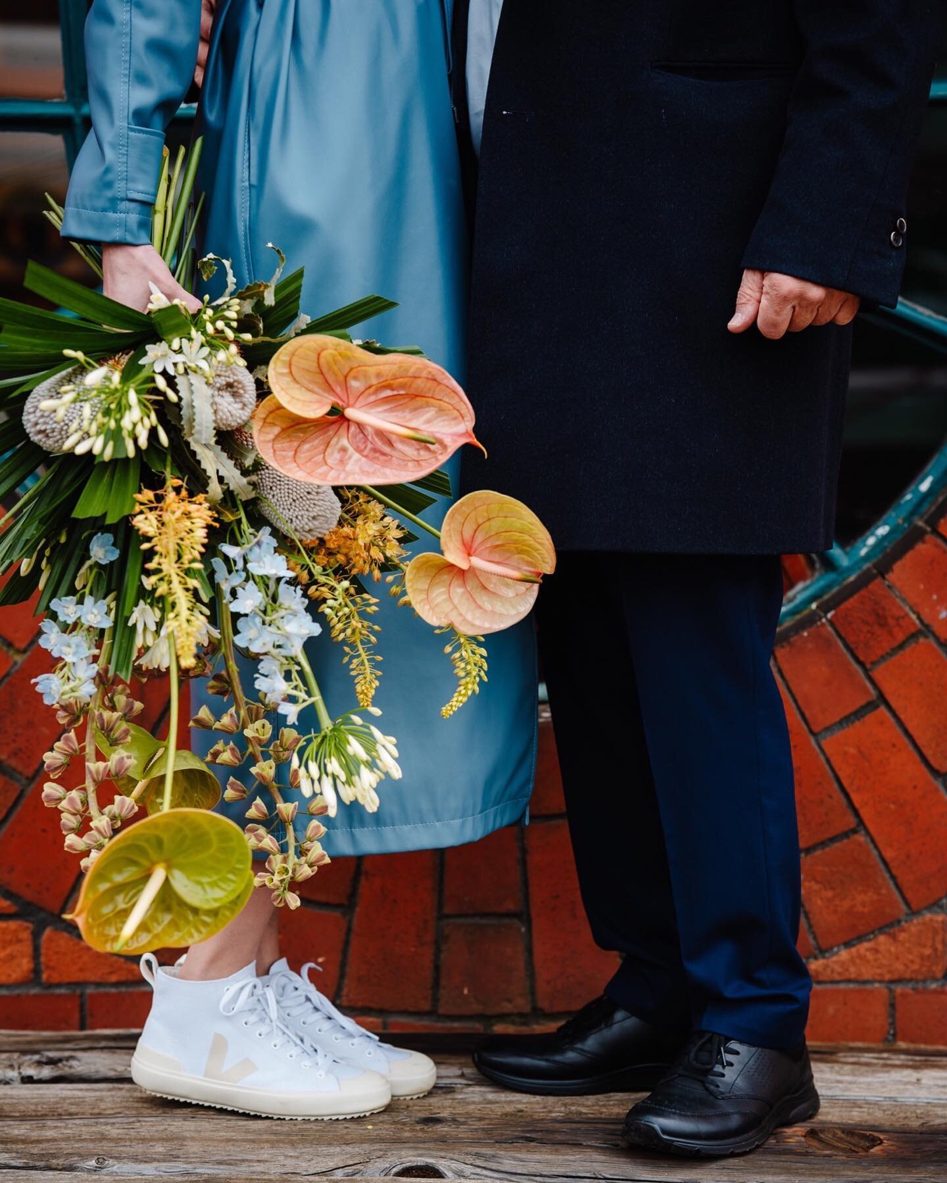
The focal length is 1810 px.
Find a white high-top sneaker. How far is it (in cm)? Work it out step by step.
Pixel: (241, 1053)
Opposite edges: (148, 1015), (383, 1107)
Size in the image = sqrt((383 - 148)^2 + (1107 - 1015)^2) = 252 px
Real size: about 26.0 cm
Distance from the camera = focal length * real size / size in the image = 1810 * 26.0 / 252 = 186.7 cm
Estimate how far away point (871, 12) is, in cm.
166.9
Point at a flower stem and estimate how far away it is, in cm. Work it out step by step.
Pixel: (241, 700)
Opposite edges: (217, 587), (292, 861)
Size in the image = sqrt((292 - 217)^2 + (861 - 587)^2) = 284 px
Real size: about 26.1 cm
Distance from the camera = focal length * real size / size in the image = 1810 * 26.1 / 284 = 166.3 cm
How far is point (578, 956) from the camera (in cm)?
228.2
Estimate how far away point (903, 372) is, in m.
2.356
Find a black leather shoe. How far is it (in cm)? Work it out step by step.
Pixel: (582, 1055)
Opposite edges: (476, 1065), (682, 1043)
Size in the image = sqrt((682 - 476)^2 + (1065 - 1043)^2) = 207 px
Real size: about 22.7 cm
Distance from the camera = focal length * real size / size in the image = 1810 * 22.7 / 207 = 198.5 cm
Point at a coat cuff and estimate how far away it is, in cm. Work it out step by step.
Pixel: (832, 265)
Opposite edges: (746, 250), (903, 266)
Size in the image = sqrt((903 - 746)^2 + (266 - 250)^2) = 158 px
Real size: about 14.9 cm
Distance from the camera = focal length * real size / size in the image = 1810 * 14.9 / 158 = 170.7 cm
